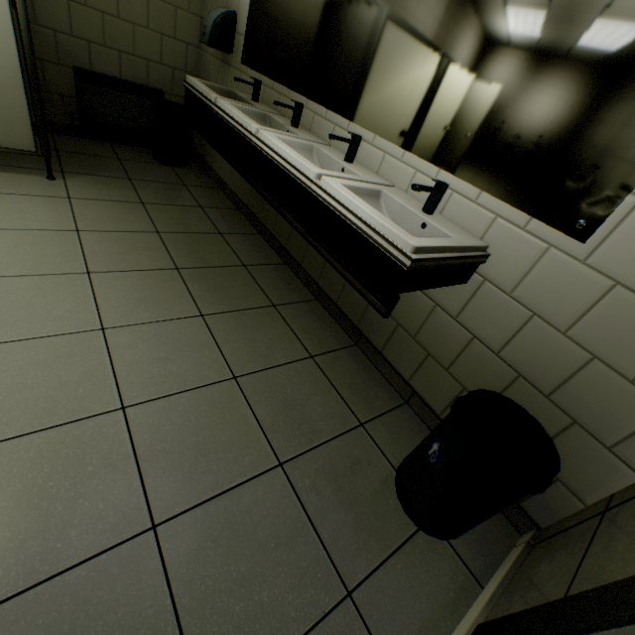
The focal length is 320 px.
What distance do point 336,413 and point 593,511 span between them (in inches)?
42.6

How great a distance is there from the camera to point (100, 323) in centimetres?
163

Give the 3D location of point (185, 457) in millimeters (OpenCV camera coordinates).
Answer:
(-529, 561, 1269)

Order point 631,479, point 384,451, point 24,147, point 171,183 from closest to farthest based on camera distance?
point 631,479 → point 384,451 → point 24,147 → point 171,183

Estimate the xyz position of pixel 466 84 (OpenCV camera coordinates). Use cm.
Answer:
(66, -103, 141)

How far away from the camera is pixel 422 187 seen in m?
1.36

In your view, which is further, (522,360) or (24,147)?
(24,147)

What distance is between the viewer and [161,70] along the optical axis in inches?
133

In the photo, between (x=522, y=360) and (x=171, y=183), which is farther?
(x=171, y=183)

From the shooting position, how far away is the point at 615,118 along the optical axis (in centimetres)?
106

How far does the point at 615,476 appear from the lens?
3.92 feet

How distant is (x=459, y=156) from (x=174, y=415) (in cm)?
175

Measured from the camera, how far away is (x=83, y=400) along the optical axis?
1.31 metres

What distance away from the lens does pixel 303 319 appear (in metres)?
2.20

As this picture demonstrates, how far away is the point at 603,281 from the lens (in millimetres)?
1144

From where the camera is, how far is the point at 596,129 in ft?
3.61

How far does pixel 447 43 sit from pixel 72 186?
282 centimetres

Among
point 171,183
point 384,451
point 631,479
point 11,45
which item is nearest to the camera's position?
point 631,479

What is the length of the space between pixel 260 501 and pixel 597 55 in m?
1.99

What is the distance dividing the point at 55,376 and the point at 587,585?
1951mm

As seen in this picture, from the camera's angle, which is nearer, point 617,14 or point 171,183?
point 617,14

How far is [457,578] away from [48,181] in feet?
11.9

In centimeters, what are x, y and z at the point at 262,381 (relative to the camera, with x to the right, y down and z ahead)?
(-29, 34, 168)
